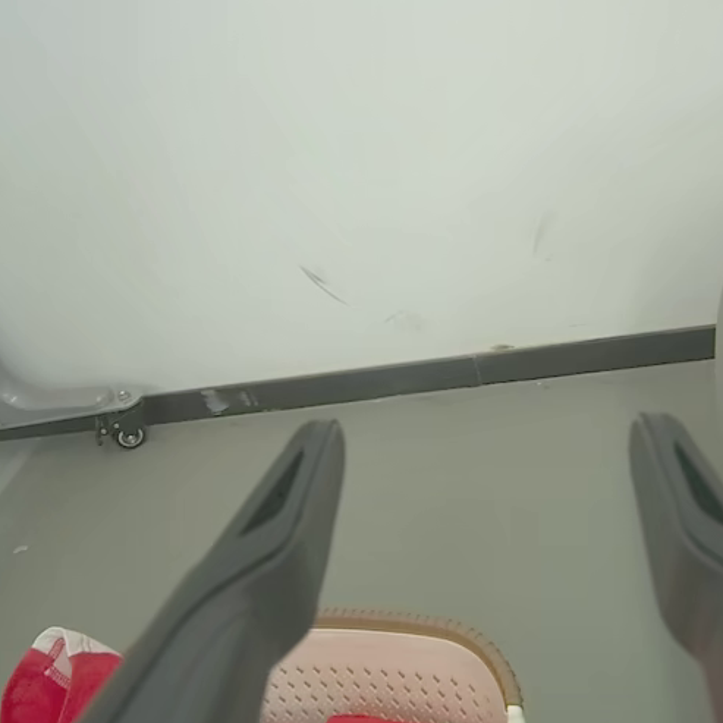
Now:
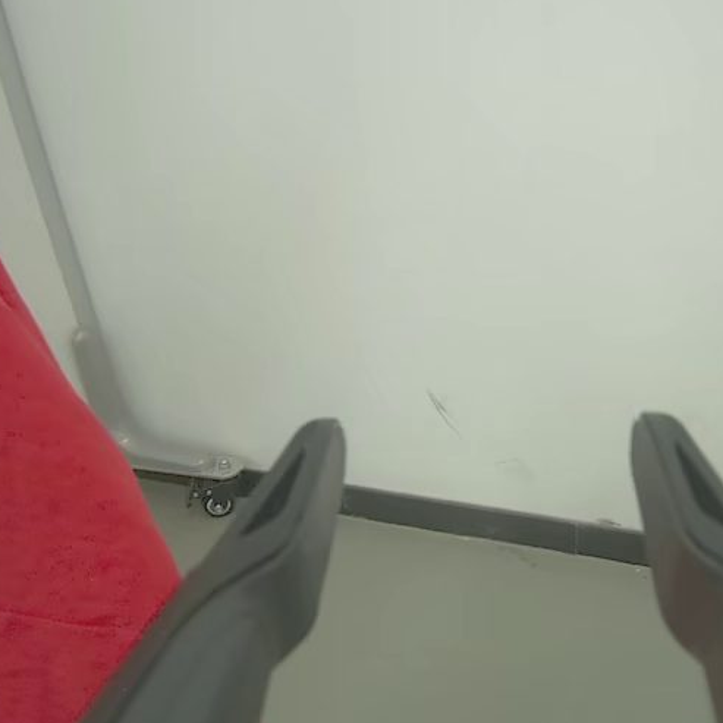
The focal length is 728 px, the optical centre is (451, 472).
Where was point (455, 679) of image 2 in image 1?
[397, 522]
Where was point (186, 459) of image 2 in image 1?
[83, 401]
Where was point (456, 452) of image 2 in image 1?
[344, 320]
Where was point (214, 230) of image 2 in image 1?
[35, 156]
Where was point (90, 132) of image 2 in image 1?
out of view
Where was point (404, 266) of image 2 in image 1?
[236, 141]
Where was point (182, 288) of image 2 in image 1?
[22, 226]
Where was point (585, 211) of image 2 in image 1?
[395, 37]
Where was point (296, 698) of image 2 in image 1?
hidden
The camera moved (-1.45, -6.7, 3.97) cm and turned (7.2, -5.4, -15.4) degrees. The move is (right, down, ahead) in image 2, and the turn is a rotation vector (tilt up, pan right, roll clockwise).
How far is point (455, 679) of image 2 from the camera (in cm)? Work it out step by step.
Match in image 1: (397, 522)
Lens distortion: small
Corrected for the turn = (397, 522) rotated by (-7.2, 5.4, 15.4) degrees = (441, 607)
Disparity in y = 607 - 679 = -72 px
Pixels from centre = 607 - 472 = 135 px
Depth = (focal length * move down - pixels from centre * move ahead) / disparity = (728 * (-6.7) - 135 * 3.97) / (-72) = (-4877.6 - 535.95) / (-72) = -5413.55 / (-72) = 75.2 cm
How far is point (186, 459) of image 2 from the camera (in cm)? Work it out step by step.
Match in image 1: (83, 401)
Lens distortion: small
Corrected for the turn = (83, 401) rotated by (-7.2, 5.4, 15.4) degrees = (187, 411)
Disparity in y = 411 - 459 = -48 px
Pixels from centre = 411 - 472 = -61 px
Depth = (focal length * move down - pixels from centre * move ahead) / disparity = (728 * (-6.7) - (-61) * 3.97) / (-48) = (-4877.6 - (-242.17)) / (-48) = -4635.43 / (-48) = 96.6 cm
